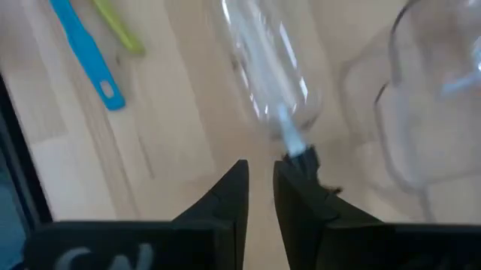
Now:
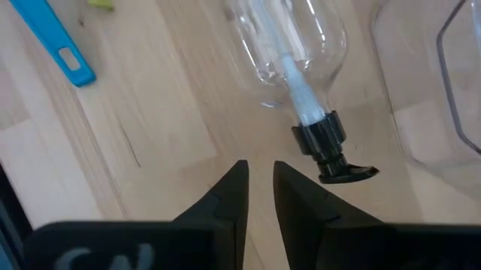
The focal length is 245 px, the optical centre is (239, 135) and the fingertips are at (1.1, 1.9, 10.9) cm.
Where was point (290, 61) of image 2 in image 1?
[282, 107]
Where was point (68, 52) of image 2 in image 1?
[106, 83]
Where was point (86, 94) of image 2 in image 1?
[116, 116]
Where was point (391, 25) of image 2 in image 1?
[355, 86]
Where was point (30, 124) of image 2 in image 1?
[65, 137]
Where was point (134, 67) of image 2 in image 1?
[157, 99]
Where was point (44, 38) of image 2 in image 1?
[90, 71]
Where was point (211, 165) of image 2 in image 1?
[212, 180]
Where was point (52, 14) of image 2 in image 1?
[99, 55]
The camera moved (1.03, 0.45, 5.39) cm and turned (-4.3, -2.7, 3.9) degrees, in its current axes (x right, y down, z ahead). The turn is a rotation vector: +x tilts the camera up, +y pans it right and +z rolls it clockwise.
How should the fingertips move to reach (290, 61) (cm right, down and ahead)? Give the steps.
Same point in image 1: (282, 107)
Lens distortion: small
Corrected for the turn = (282, 107) rotated by (4.3, 2.7, -3.9) degrees = (292, 84)
Disparity in y = 84 - 61 = 23 px
Pixels from centre = 84 - 135 = -51 px
Depth = (focal length × move down - pixels from centre × move ahead) / disparity = (245 × 0.45 - (-51) × 5.39) / 23 = (110.25 - (-274.89)) / 23 = 385.14 / 23 = 16.7 cm
Right of the camera = (x - centre x) × depth / focal length = (290 - 239) × 16.7 / 245 = 3.5 cm
Down from the camera = (y - centre y) × depth / focal length = (61 - 135) × 16.7 / 245 = -5.0 cm
From the fingertips = (right, down, depth) - fingertips = (3.5, -5.0, 16.7) - (1.1, 1.9, 10.9) = (2.4, -6.9, 5.8) cm
Would closing now pinch that exact spot? no
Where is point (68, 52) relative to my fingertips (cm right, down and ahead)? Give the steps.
Same point in image 1: (106, 83)
Lens distortion: small
Corrected for the turn = (106, 83) rotated by (4.3, 2.7, -3.9) degrees = (115, 74)
Disparity in x = 115 - 68 = 47 px
Pixels from centre = 115 - 239 = -124 px
Depth = (focal length × move right - pixels from centre × move ahead) / disparity = (245 × 1.03 - (-124) × 5.39) / 47 = (252.35 - (-668.36)) / 47 = 920.71 / 47 = 19.6 cm
Right of the camera ≈ -13.9 cm
Down from the camera ≈ -6.7 cm
From the fingertips = (right, down, depth) - fingertips = (-13.9, -6.7, 19.6) - (1.1, 1.9, 10.9) = (-15.0, -8.6, 8.7) cm
Would closing now pinch that exact spot? no
